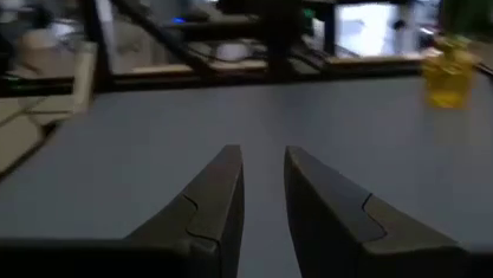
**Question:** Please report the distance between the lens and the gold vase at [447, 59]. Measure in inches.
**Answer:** 22.6

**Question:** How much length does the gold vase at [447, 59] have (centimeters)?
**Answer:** 10.8

